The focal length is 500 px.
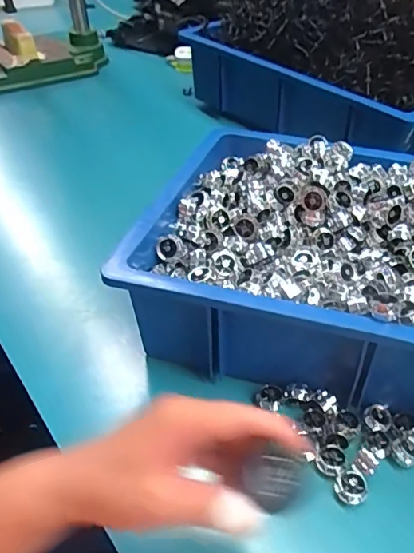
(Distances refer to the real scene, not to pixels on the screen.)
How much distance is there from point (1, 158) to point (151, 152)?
17.38 inches

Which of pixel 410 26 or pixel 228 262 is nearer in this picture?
pixel 228 262

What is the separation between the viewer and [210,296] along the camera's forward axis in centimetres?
39.4

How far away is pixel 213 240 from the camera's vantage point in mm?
513

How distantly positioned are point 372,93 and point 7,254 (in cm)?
124.3

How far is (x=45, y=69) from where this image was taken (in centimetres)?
116.3

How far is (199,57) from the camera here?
0.97m

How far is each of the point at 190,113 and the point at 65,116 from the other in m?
0.30

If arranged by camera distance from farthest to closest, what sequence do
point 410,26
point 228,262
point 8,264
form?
point 8,264 > point 410,26 > point 228,262

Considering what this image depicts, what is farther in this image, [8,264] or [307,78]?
[8,264]

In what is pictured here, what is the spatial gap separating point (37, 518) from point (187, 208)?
0.32 metres

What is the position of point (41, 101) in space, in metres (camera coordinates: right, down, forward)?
(-0.356, -0.375, 1.193)

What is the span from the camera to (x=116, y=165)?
1.29m

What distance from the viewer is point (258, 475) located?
270 millimetres

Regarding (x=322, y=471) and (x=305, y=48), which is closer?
(x=322, y=471)

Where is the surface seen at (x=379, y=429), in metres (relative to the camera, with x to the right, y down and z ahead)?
(0.149, 0.132, 0.407)

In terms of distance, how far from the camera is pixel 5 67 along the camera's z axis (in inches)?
45.94

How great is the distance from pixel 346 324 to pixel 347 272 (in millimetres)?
104

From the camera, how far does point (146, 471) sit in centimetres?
27.5

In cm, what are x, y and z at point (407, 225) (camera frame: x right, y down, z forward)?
(18.8, -4.5, 45.6)

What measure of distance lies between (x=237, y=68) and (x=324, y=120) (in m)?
0.20

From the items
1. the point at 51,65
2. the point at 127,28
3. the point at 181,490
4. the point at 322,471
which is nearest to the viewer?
the point at 181,490

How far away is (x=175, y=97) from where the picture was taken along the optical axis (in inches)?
43.76
